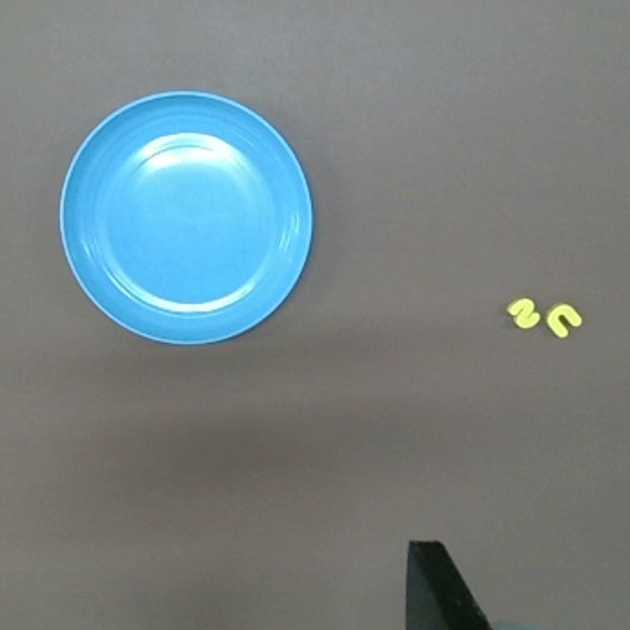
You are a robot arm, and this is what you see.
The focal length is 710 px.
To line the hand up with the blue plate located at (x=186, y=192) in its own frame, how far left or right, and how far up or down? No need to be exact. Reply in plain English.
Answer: The in-plane displacement from the gripper axis to the blue plate located at (x=186, y=192) amounts to 4 cm to the left and 11 cm up.
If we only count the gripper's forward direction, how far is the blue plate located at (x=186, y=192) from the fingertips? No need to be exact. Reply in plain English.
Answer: Along where the gripper points, the separation between its tips and the blue plate located at (x=186, y=192) is 41 cm.
